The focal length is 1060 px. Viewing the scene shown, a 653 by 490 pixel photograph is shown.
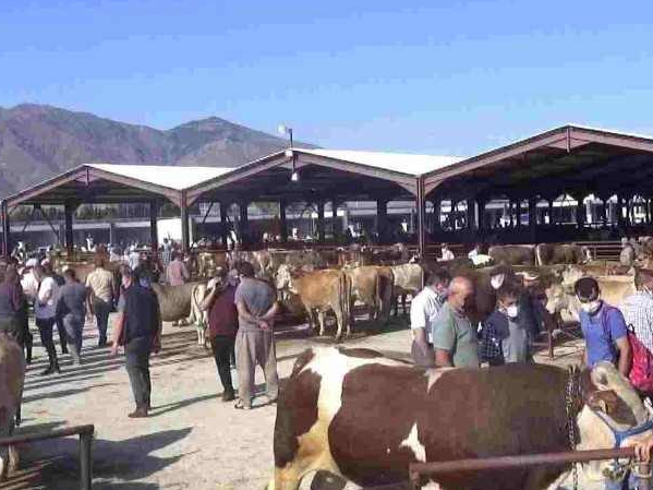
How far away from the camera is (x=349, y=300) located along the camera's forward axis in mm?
22137

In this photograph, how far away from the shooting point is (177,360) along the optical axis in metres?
19.8

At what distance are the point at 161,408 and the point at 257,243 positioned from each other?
32424 millimetres

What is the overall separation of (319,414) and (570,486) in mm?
3097

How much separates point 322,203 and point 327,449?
157ft

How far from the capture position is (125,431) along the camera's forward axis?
13.3 m

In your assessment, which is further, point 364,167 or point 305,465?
point 364,167

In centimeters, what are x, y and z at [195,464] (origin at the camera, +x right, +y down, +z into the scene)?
(-135, 229, 1128)

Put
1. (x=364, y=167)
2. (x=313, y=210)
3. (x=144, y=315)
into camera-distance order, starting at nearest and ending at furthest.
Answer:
(x=144, y=315) → (x=364, y=167) → (x=313, y=210)

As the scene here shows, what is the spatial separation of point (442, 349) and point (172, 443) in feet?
16.0

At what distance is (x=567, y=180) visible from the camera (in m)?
45.7

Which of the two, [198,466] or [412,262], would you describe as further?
[412,262]

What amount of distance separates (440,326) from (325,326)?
14.8m

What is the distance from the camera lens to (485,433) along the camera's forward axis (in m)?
6.20

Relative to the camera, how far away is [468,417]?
6.31m

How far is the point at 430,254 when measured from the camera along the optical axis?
35.5m

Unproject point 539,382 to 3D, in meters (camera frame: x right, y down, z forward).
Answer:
(1.26, 0.82, 6.22)

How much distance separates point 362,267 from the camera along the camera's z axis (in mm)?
24014

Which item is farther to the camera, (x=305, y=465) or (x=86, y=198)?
(x=86, y=198)

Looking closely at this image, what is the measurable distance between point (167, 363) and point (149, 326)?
6160mm

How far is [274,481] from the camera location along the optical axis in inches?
293

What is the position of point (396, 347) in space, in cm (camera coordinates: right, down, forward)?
(131, 192, 1989)

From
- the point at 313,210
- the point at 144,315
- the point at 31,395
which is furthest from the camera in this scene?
the point at 313,210
